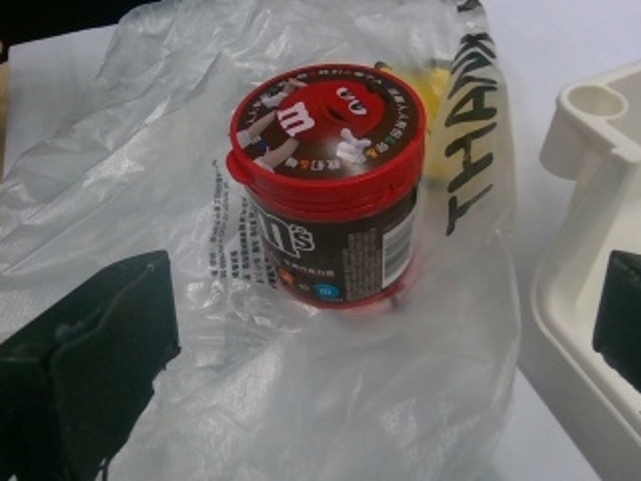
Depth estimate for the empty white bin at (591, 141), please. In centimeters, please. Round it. Looks like 12 cm.
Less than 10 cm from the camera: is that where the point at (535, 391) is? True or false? false
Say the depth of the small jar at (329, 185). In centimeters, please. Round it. The camera is 12 cm from the small jar at (329, 185).
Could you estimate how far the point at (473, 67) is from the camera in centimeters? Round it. 20 cm from the camera.
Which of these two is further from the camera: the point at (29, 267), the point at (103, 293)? The more distant is the point at (29, 267).
